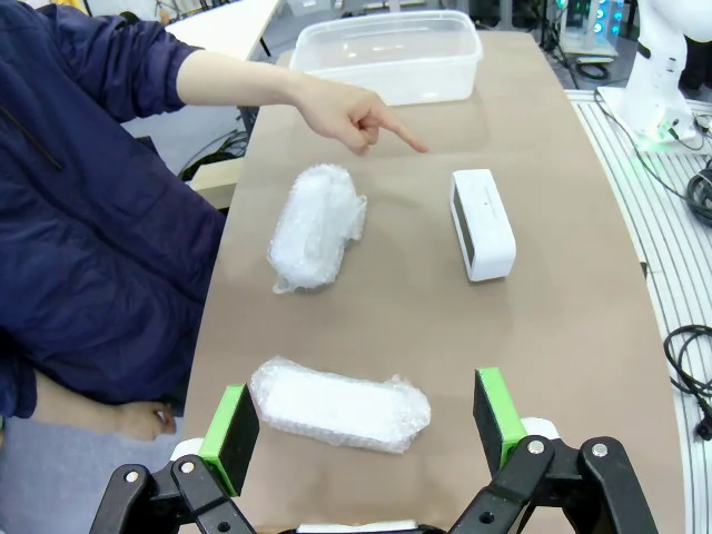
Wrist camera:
Input: depth of point x=648, y=205
Report lengths in cm.
Output: 64.8
Input: How far from the camera would you say the bare clock at x=484, y=223 is (cm)?
Output: 44.2
Input: Which one is closer up, point x=625, y=356 or point x=454, y=243?
Output: point x=625, y=356
Input: In this picture, how far from the camera is point x=494, y=29 (cm)?
Output: 212.2
Input: In terms of distance from the camera, does point x=264, y=280 exceed point x=533, y=344? Return a boolean.
Output: true
Input: Is point x=245, y=298 more distant from the camera than 70 centimeters? Return a boolean.
Output: false
